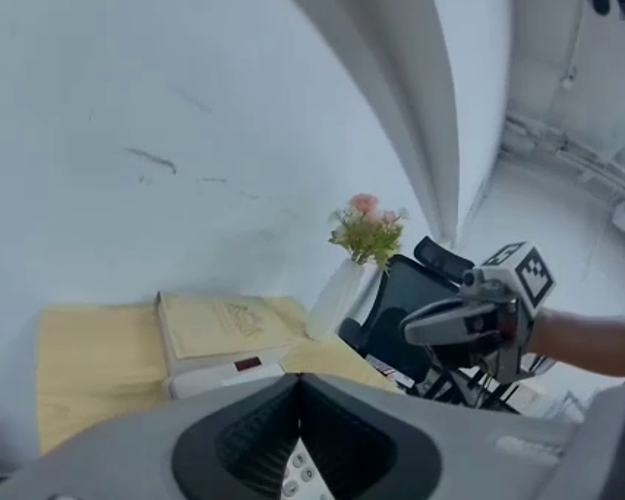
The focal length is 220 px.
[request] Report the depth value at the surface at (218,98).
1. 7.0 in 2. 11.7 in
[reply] 2. 11.7 in
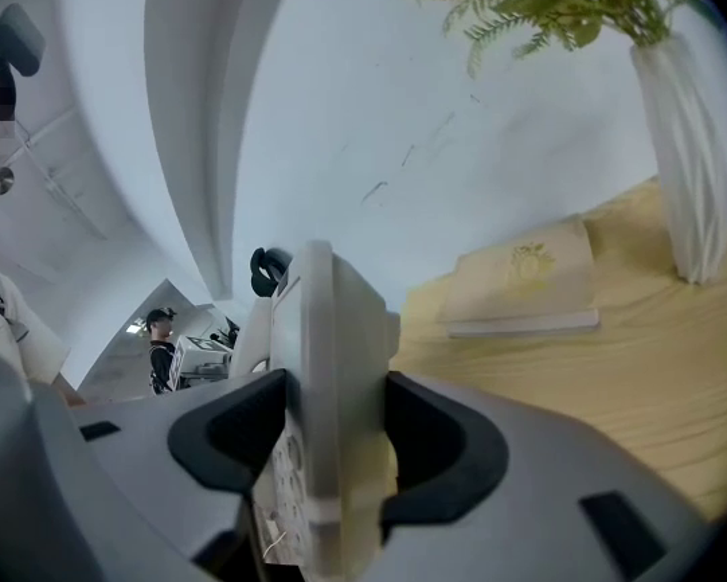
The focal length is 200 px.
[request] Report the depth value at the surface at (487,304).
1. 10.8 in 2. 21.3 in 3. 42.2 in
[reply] 1. 10.8 in
